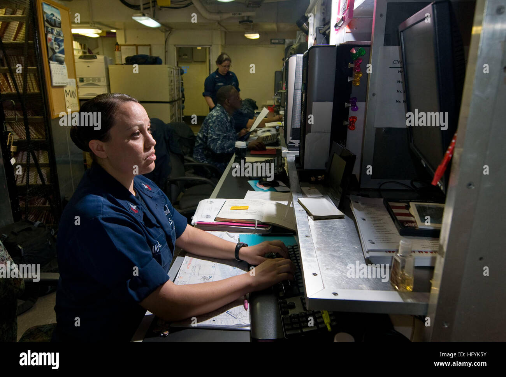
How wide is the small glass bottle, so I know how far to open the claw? Around 4.9cm.
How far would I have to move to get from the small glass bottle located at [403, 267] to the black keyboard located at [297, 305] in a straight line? Around 33.0cm.
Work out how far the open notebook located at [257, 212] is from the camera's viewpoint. Around 164.4cm.
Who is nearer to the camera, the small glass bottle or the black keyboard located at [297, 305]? The small glass bottle.
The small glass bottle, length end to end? Around 11.5cm.
